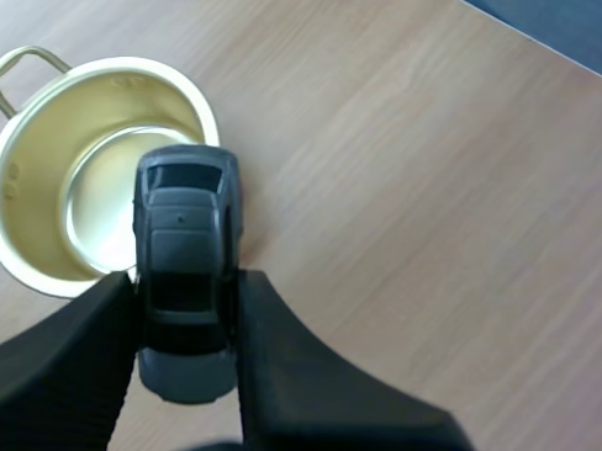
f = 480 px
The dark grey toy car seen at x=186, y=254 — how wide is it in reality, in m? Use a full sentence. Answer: Measured across, the dark grey toy car seen at x=186, y=254 comes to 0.022 meters.
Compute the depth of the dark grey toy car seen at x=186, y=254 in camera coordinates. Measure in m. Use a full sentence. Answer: The dark grey toy car seen at x=186, y=254 is at a depth of 0.104 meters.
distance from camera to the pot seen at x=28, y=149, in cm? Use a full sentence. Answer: Looking through the camera, the pot seen at x=28, y=149 is about 35.1 centimeters away.
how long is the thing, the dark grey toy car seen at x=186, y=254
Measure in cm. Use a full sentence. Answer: In real life, the dark grey toy car seen at x=186, y=254 is about 6.1 centimeters long.
